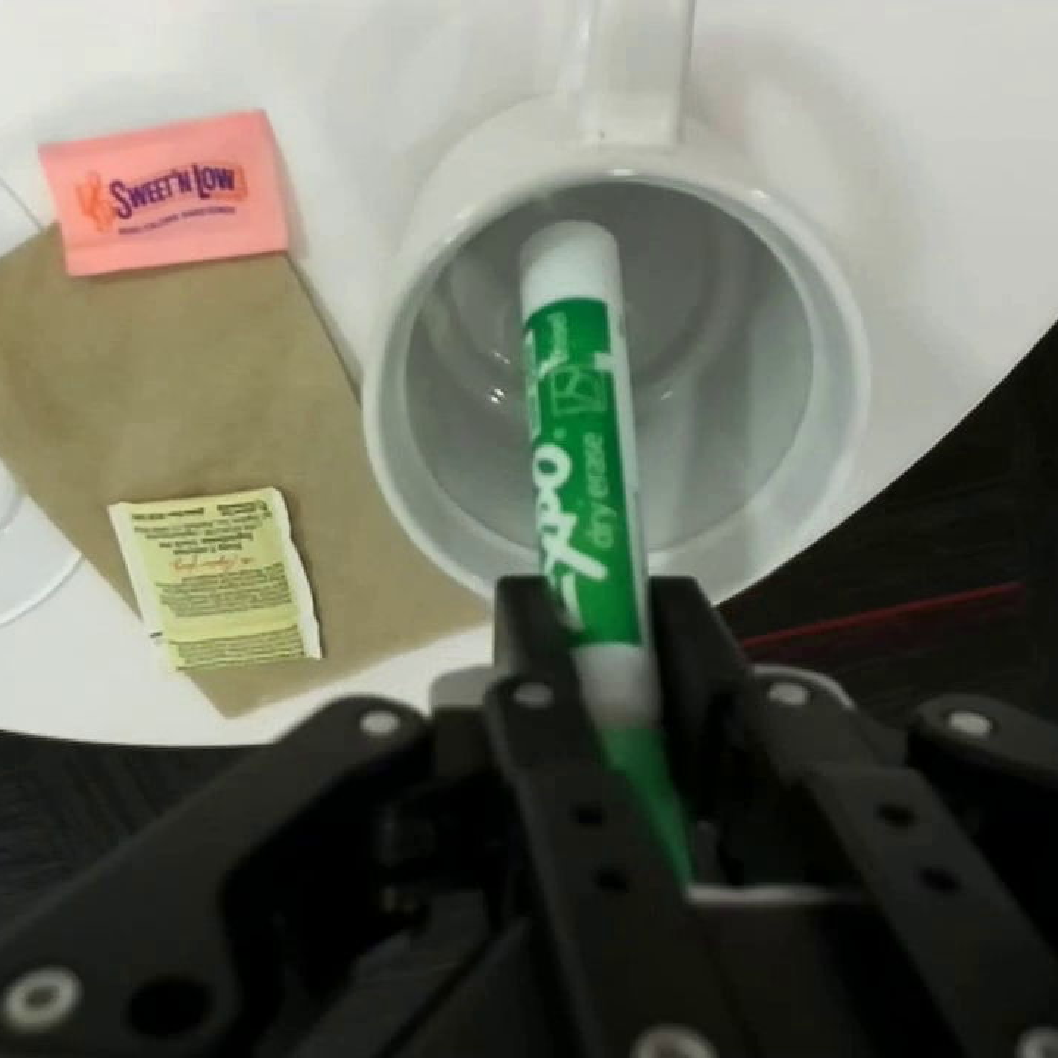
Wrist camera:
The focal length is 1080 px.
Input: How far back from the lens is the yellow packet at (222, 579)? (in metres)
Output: 0.341
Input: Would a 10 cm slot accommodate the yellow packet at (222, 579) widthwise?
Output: Yes.
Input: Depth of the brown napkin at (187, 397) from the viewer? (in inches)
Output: 12.3
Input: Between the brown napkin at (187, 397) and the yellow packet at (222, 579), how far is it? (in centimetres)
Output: 6.2
